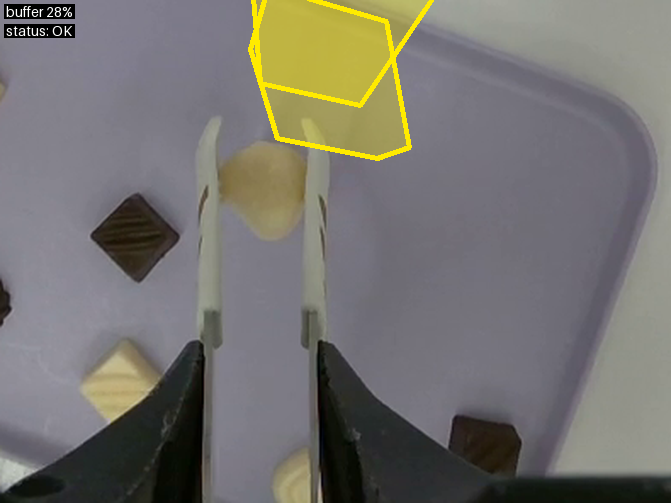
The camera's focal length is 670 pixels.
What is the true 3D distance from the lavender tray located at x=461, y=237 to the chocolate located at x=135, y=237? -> 0.134 meters
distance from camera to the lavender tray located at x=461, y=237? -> 0.285 meters
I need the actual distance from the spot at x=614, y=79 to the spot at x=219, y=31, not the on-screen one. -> 0.167 meters
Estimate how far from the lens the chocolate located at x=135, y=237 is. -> 0.256 meters
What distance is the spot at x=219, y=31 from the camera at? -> 0.274 meters
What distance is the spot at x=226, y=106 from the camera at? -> 0.274 meters
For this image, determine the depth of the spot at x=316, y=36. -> 0.279 meters
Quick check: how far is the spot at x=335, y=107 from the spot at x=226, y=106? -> 0.045 meters
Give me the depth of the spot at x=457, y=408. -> 0.284 meters
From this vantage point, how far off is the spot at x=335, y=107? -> 0.279 meters
